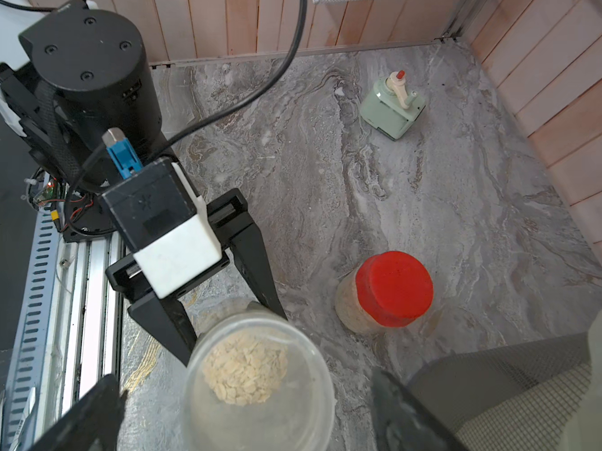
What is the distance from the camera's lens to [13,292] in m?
0.36

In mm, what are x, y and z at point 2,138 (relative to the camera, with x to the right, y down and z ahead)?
(-518, -143, 439)

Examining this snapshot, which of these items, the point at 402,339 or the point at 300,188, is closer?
the point at 402,339

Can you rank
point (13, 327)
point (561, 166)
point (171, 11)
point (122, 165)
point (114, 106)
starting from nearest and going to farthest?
1. point (122, 165)
2. point (114, 106)
3. point (13, 327)
4. point (171, 11)
5. point (561, 166)

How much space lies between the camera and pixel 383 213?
1.658 feet

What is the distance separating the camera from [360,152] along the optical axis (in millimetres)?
545

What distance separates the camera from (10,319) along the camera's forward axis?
34.7 cm

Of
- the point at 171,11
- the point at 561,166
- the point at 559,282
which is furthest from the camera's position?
the point at 561,166

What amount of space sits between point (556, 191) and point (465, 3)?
405 millimetres

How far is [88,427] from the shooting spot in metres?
0.07

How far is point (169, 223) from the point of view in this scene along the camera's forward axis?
4.42 inches

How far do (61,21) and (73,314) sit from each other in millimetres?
362

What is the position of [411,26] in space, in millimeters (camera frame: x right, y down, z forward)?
(234, -408, 704)

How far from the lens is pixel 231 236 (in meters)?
0.19

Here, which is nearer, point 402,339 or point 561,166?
point 402,339

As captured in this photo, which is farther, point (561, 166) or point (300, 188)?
point (561, 166)

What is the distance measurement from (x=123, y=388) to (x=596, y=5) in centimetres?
83.7

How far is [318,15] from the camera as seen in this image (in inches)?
24.83

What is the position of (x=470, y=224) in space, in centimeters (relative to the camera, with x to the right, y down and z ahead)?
(25.7, -0.3, 52.3)

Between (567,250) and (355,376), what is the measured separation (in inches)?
15.02

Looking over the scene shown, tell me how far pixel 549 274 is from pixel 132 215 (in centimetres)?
58.7

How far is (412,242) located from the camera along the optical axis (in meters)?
0.49

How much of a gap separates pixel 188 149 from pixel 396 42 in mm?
492
